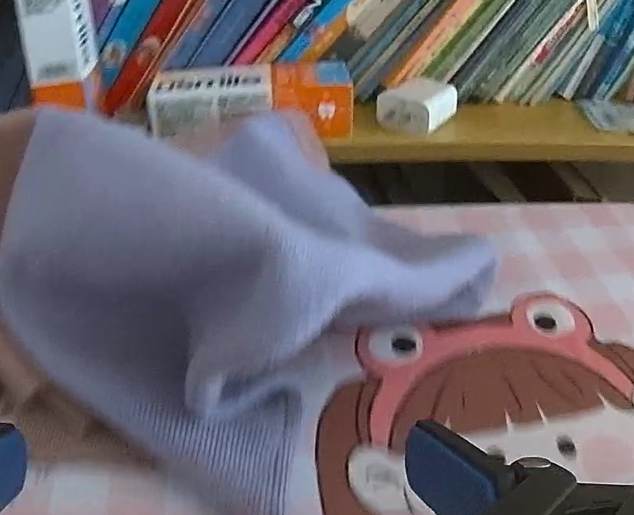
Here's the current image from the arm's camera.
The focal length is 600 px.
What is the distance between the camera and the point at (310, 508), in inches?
Approximately 9.4 in
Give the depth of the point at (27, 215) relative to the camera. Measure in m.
Approximately 0.253 m
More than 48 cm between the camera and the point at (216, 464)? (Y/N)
N
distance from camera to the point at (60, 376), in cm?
Approximately 25.0 cm
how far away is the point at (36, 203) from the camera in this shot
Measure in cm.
Approximately 25.2 cm
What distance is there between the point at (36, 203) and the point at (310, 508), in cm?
Approximately 18.1 cm
